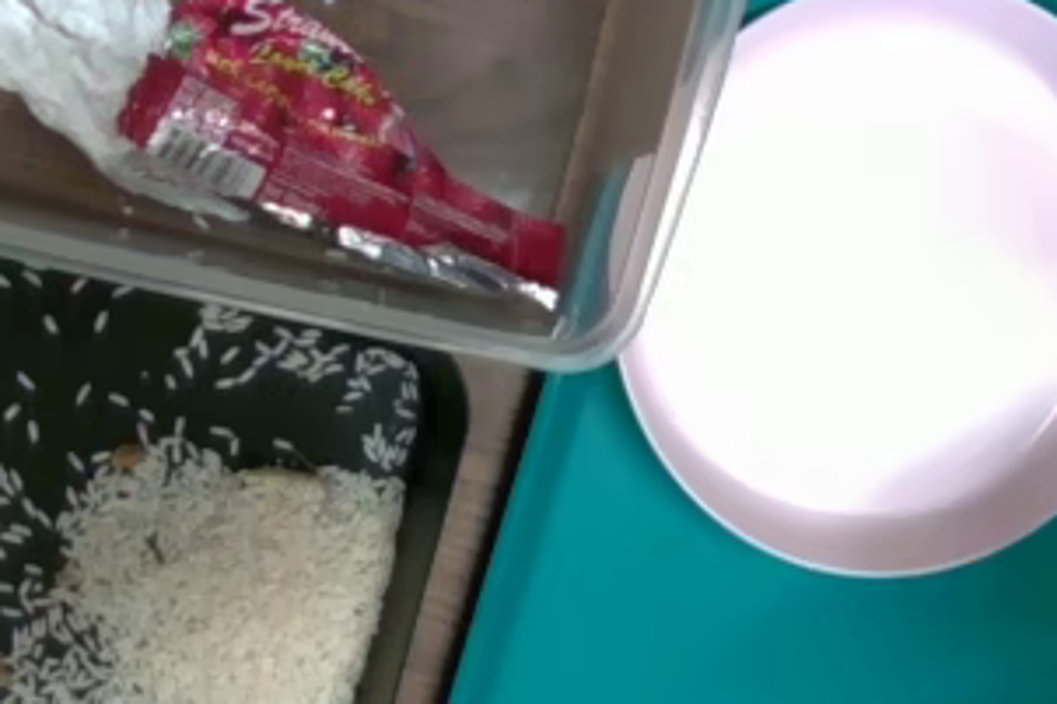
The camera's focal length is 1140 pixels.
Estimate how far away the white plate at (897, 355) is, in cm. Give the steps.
Actual size ≈ 18.6 cm
Opposite edges: (818, 566), (1023, 0)
Size in pixels = √((1023 - 818)² + (566 - 0)²) = 602 px
Depth = focal length × actual size / size in pixels = 1140 × 18.6 / 602 = 35.2 cm
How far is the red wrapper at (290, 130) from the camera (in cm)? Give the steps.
Actual size ≈ 11.9 cm
Opposite edges: (169, 43), (515, 293)
Size in pixels = √((515 - 169)² + (293 - 43)²) = 427 px
Depth = focal length × actual size / size in pixels = 1140 × 11.9 / 427 = 31.8 cm
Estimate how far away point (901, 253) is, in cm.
37.0
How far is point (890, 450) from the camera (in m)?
0.381
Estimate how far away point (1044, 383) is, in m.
0.382
